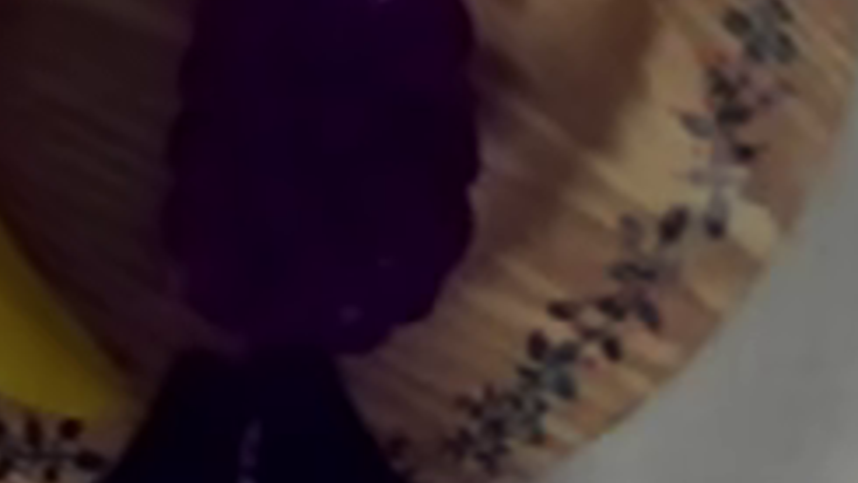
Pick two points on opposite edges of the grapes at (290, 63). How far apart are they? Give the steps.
Physical size: about 5.7 cm
Edge pixels: (186, 52), (474, 84)
Apparent size = sqrt((474 - 186)^2 + (84 - 52)^2) = 290 px
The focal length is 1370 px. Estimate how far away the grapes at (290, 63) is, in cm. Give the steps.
Distance from the camera = focal length * physical size / apparent size = 1370 * 5.7 / 290 = 26.9 cm
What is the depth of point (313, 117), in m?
0.26
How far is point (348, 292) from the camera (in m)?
0.27
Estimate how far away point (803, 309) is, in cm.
30.5
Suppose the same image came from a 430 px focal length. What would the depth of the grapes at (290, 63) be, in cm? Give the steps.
Distance from the camera = focal length * physical size / apparent size = 430 * 5.7 / 290 = 8.5 cm
